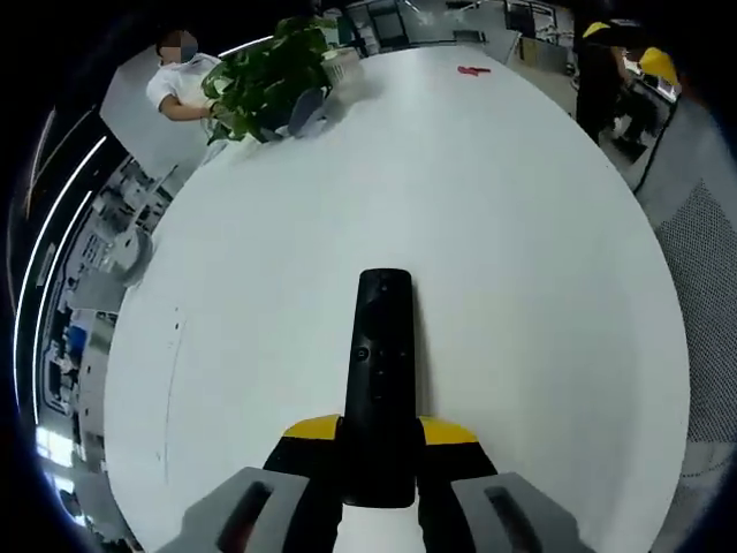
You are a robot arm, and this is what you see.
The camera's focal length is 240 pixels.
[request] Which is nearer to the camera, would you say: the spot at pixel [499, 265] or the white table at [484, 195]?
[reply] The spot at pixel [499, 265] is the nearer one.
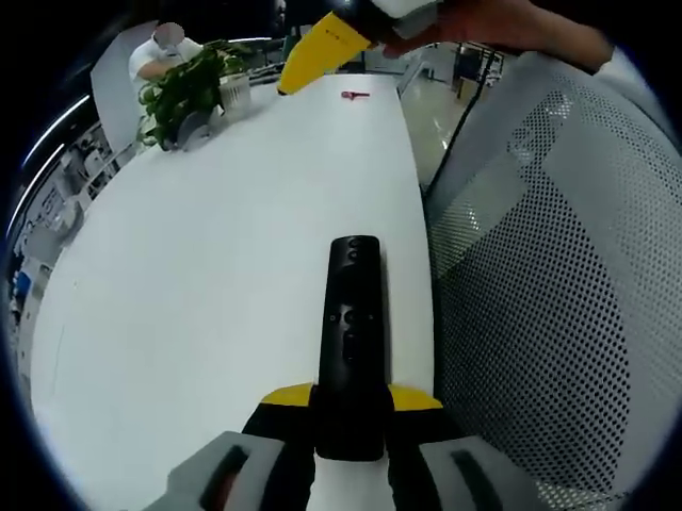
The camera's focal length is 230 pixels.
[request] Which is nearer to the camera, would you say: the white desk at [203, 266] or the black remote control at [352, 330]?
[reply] The black remote control is the nearer one.
